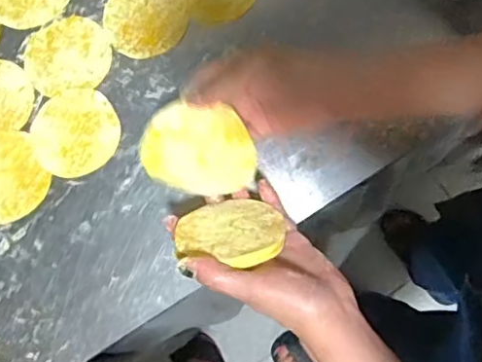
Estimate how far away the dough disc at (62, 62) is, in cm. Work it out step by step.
Edge pixels: (21, 57), (113, 57)
True span ≈ 9.1 cm
Apparent span = 113 - 21 = 92 px
Focal length ≈ 560 px
Distance from the camera = focal length · true span / apparent span = 560 · 9.1 / 92 = 55.4 cm
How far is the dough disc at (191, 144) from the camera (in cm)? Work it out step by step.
Edge pixels: (139, 150), (257, 150)
True span ≈ 9.2 cm
Apparent span = 257 - 139 = 118 px
Distance from the camera = focal length · true span / apparent span = 560 · 9.2 / 118 = 43.7 cm
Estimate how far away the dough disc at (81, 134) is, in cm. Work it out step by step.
Edge pixels: (75, 87), (75, 180)
True span ≈ 8.9 cm
Apparent span = 180 - 87 = 93 px
Distance from the camera = focal length · true span / apparent span = 560 · 8.9 / 93 = 53.6 cm
